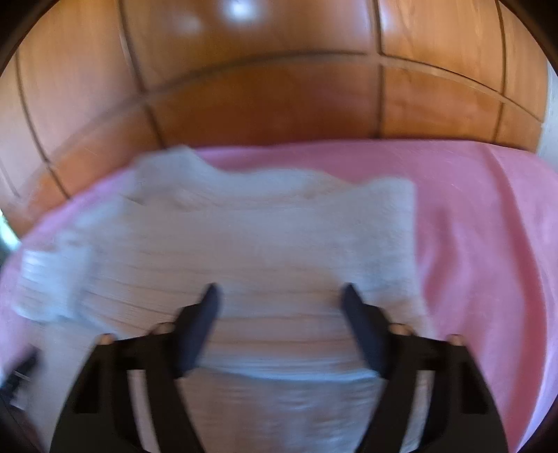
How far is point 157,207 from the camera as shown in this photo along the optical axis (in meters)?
0.19

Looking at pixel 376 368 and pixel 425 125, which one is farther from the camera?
pixel 425 125

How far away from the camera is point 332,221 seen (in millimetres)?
152

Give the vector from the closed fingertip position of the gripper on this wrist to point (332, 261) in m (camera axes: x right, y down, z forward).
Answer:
(0.036, -0.017, 0.008)

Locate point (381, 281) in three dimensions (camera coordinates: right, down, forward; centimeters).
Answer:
(6.8, 3.2, 12.6)

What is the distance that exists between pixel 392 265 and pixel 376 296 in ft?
0.08

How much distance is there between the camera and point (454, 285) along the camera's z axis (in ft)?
0.39

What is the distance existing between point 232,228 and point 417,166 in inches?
9.32

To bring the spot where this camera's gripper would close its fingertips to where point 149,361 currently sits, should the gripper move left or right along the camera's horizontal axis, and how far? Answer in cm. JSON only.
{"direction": "left", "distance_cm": 4.6}

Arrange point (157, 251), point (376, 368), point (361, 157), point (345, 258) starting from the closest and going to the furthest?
point (376, 368)
point (345, 258)
point (157, 251)
point (361, 157)

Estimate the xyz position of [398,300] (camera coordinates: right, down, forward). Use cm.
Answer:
(7.9, 4.4, 11.8)

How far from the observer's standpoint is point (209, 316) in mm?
99

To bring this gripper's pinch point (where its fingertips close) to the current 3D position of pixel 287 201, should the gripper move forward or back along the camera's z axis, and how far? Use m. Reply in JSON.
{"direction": "forward", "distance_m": 0.042}

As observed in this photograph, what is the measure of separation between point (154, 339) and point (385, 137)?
402 mm

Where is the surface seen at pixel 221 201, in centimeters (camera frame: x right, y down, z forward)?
(-4.8, -2.6, 18.2)

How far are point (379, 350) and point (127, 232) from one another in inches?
8.93

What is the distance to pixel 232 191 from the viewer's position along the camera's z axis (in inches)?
7.31

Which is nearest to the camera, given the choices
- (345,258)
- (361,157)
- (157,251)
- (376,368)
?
(376,368)

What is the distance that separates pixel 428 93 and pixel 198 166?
0.39 m

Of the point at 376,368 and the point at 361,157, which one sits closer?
the point at 376,368

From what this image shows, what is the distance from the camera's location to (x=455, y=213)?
0.16 meters

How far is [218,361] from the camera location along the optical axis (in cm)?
11.0

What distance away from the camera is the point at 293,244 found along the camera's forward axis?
0.15m

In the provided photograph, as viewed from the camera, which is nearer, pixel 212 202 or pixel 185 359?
pixel 185 359

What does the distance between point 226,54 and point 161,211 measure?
0.759 ft

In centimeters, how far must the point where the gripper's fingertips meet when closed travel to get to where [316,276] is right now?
2.6

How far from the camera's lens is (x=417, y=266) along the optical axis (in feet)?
0.45
